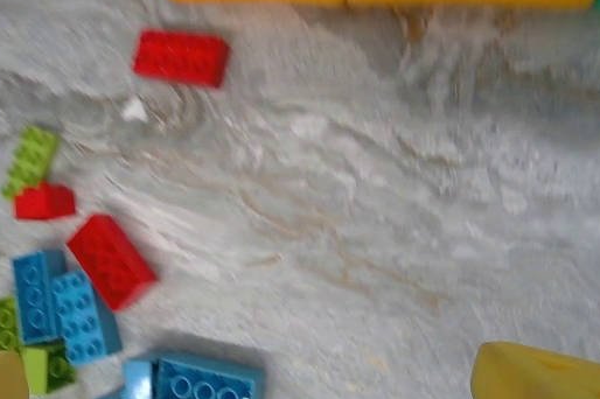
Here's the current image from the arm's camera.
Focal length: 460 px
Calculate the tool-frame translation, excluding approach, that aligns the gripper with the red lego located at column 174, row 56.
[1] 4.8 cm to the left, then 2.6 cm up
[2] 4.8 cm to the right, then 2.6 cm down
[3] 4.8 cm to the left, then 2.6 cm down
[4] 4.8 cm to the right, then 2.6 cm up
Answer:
1
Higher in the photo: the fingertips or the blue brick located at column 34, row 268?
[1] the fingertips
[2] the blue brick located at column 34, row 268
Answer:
2
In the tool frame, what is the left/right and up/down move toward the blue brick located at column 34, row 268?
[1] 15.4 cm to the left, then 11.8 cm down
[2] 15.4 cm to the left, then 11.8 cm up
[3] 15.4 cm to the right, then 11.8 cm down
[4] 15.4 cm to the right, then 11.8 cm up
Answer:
1
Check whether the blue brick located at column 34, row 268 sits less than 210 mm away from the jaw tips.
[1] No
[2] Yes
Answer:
1
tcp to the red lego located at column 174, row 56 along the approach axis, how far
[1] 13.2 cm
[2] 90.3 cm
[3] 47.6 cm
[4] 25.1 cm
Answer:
4
